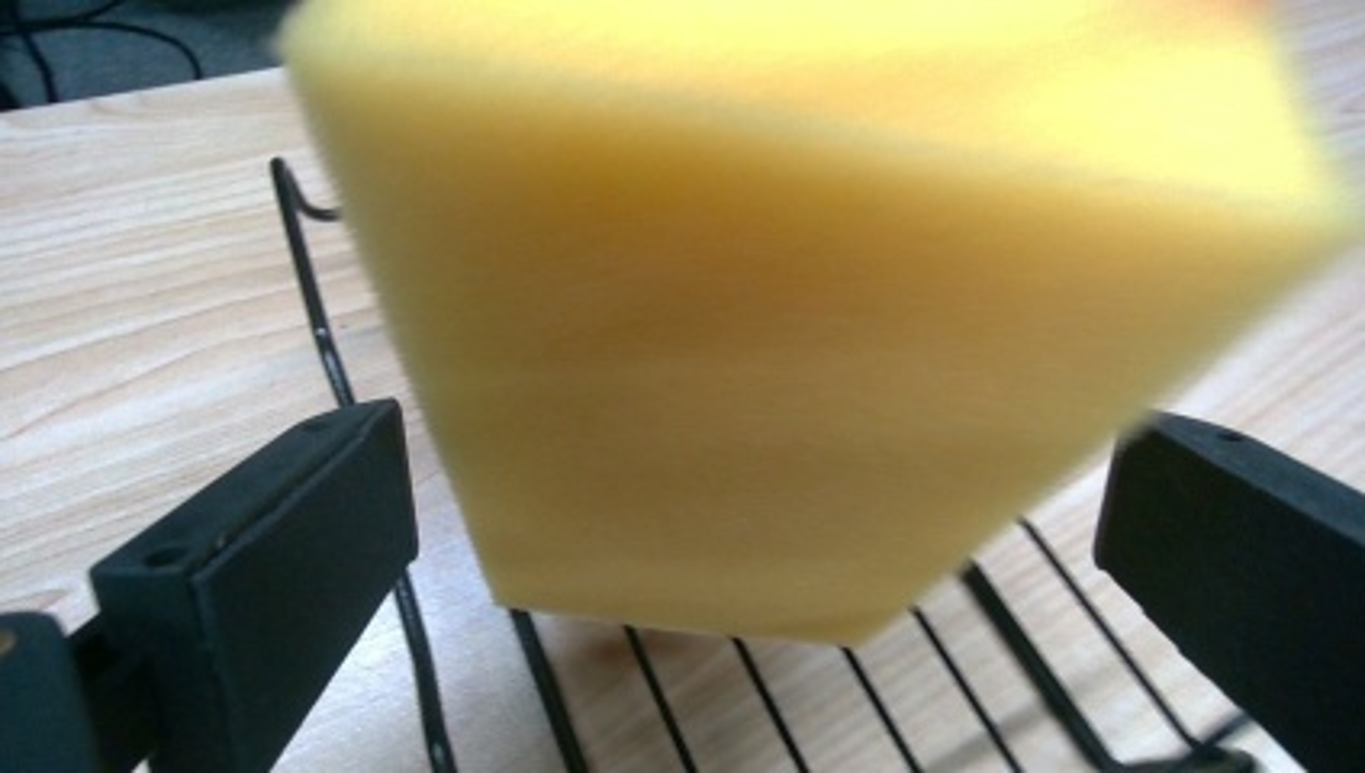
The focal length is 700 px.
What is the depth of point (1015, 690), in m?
0.166
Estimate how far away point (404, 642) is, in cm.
15.6
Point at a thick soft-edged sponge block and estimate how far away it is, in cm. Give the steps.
Position in the image: (806, 304)
Endpoints: (387, 322), (1247, 322)
Span in the image = 1247 - 387 = 860 px
Real span ~ 6.7 cm
Depth = focal length * real span / span in the image = 700 * 6.7 / 860 = 5.5 cm
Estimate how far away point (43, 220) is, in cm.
20.7
